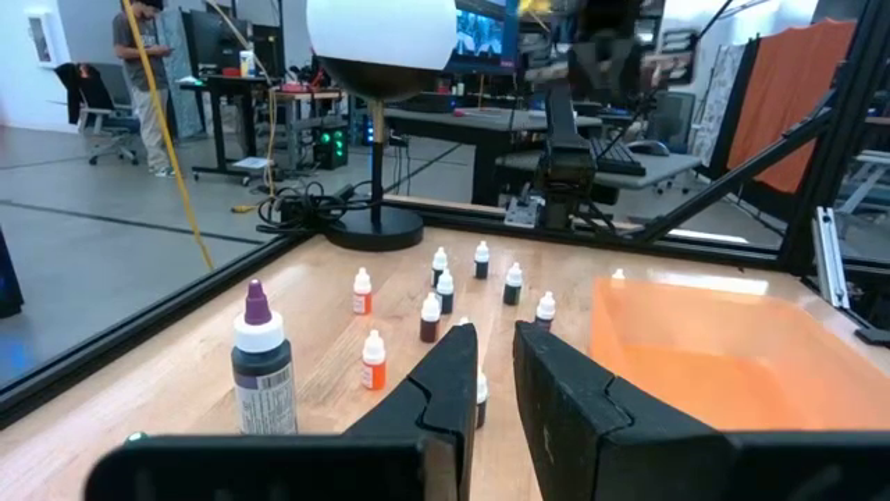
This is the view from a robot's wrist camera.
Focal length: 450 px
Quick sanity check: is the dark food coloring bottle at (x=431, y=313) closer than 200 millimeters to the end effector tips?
no
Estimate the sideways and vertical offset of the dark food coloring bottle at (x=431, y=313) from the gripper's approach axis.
left 27 millimeters / down 141 millimeters
